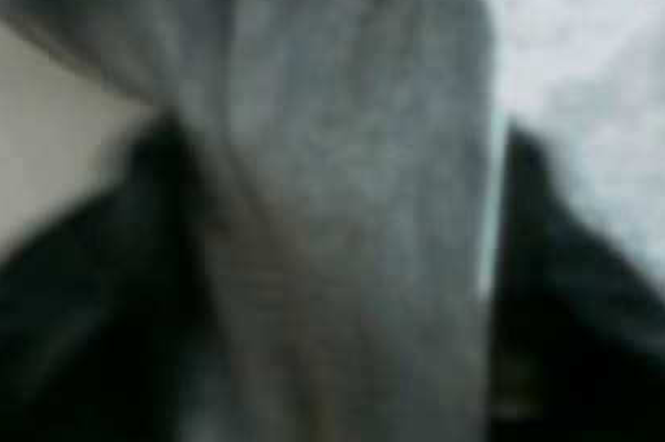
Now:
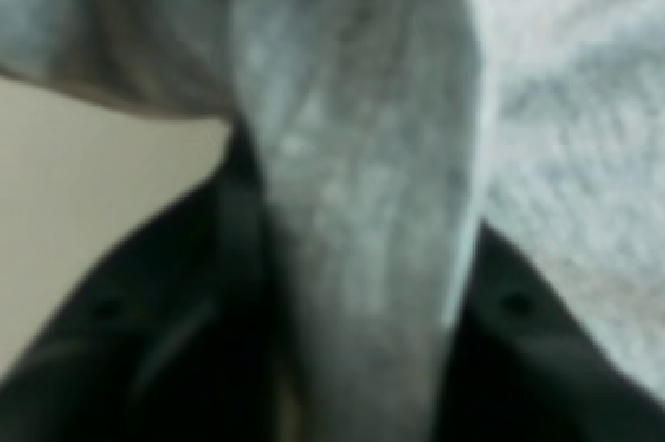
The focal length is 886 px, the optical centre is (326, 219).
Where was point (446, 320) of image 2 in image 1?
moved
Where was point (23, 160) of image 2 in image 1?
out of view
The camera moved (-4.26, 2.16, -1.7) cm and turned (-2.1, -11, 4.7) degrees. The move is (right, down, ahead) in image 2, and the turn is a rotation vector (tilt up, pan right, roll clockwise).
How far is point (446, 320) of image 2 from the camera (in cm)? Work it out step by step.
Same point in image 1: it moved, so can't triangulate
Depth by eye ≈ 8.9 cm
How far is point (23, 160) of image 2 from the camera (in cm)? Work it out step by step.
Same point in image 1: out of view, so can't triangulate
Depth by eye ≈ 15.7 cm
